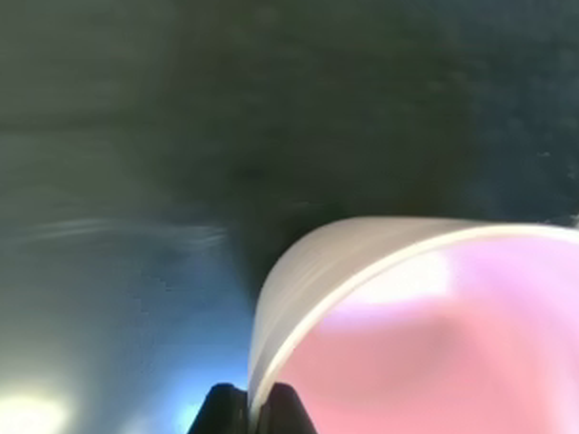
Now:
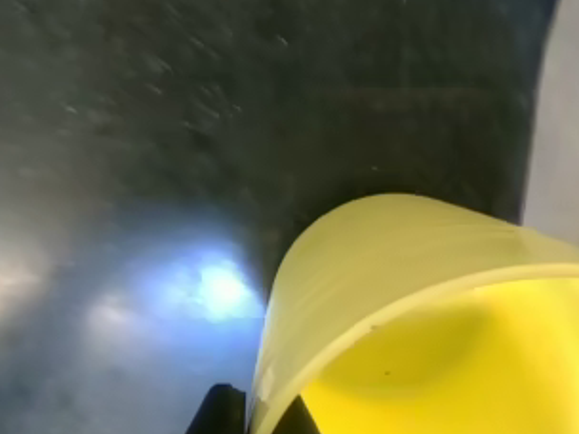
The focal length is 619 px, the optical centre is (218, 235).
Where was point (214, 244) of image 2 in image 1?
out of view
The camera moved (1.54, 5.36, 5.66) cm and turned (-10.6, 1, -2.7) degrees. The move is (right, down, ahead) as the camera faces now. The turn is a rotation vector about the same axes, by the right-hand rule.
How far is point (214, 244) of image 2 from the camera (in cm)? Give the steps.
In image 1: out of view, so can't triangulate
Depth by eye ≈ 15.8 cm
